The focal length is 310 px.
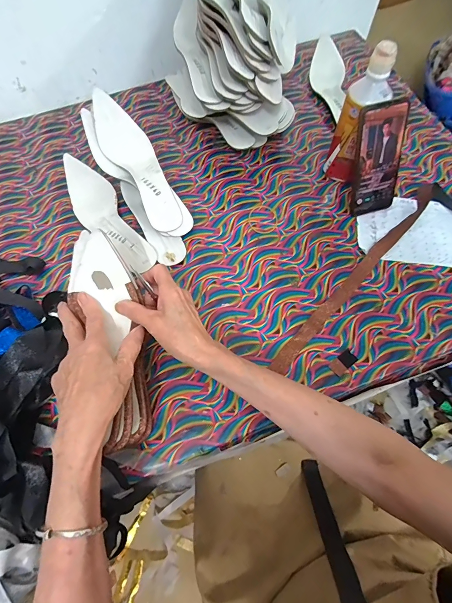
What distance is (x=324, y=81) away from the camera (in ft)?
2.224

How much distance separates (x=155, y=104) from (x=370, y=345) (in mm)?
662

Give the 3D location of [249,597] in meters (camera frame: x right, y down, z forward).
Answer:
(0.030, 0.382, 0.399)

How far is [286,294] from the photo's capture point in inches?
19.06

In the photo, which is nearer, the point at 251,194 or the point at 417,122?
the point at 251,194

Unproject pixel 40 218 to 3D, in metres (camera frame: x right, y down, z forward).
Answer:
(-0.334, -0.149, 0.558)

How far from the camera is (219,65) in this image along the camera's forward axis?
49.1cm

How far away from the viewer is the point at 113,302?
1.291ft

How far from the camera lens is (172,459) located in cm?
39.2

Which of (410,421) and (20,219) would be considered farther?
(410,421)

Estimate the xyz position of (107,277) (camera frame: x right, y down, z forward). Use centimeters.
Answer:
(-15.1, -3.0, 39.4)

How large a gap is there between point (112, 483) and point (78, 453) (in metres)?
0.136

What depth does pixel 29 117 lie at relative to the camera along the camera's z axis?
67.5cm

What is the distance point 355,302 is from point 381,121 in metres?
0.269

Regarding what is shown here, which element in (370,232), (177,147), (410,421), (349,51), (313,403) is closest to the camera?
(313,403)

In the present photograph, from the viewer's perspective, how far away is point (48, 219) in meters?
0.557

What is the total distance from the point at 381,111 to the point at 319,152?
6.34 inches

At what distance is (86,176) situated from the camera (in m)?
0.545

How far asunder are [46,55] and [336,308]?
743mm

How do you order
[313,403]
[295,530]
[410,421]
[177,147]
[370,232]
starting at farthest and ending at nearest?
1. [410,421]
2. [177,147]
3. [370,232]
4. [295,530]
5. [313,403]

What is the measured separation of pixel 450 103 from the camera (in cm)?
151.6

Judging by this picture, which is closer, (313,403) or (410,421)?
(313,403)

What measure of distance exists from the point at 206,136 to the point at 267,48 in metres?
0.200
